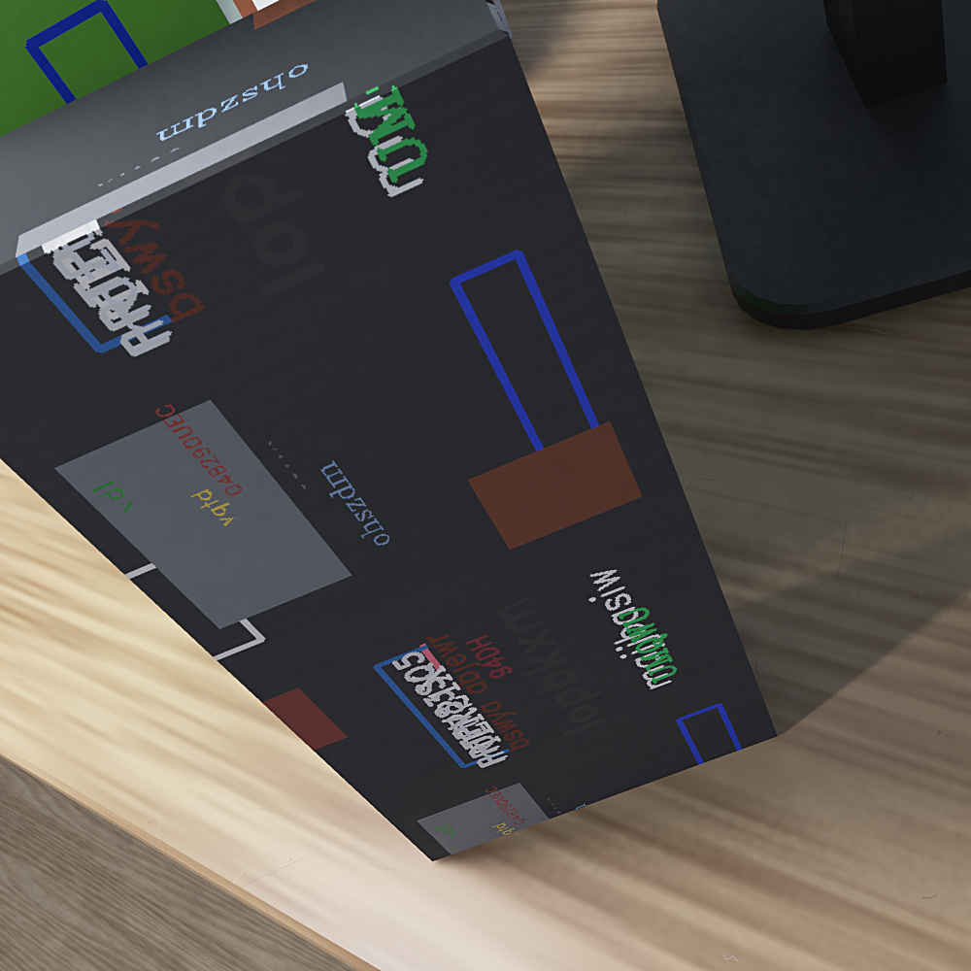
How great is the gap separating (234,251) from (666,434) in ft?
0.650

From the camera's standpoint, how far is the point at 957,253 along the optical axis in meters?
0.305

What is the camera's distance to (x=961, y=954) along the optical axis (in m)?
0.211

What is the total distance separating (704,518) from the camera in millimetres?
294

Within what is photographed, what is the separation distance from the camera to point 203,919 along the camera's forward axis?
4.468 ft

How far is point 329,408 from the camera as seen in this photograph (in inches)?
6.20

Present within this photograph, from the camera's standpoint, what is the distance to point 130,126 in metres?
0.144

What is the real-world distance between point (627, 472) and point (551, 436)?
0.054 ft

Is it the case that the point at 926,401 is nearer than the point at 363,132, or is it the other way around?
the point at 363,132

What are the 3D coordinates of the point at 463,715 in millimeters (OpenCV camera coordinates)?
(-4, 45, 219)

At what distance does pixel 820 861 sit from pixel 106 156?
0.620ft

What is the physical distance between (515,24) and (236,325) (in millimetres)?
399

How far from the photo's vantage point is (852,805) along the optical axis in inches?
9.25

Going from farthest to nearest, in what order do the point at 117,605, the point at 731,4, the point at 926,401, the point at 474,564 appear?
the point at 731,4, the point at 117,605, the point at 926,401, the point at 474,564

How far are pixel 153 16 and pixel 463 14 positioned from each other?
6.0 centimetres

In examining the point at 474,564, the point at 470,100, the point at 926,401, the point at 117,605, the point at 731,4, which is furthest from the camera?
the point at 731,4

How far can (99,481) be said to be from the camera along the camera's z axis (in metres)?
0.159

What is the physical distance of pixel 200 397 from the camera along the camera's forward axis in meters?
0.152

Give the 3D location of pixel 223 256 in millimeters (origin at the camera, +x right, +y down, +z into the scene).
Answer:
(-32, -28, 137)

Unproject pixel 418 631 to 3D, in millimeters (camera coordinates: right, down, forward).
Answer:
(-12, 26, 198)

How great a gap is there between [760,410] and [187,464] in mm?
192

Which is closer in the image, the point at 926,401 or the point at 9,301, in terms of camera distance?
the point at 9,301
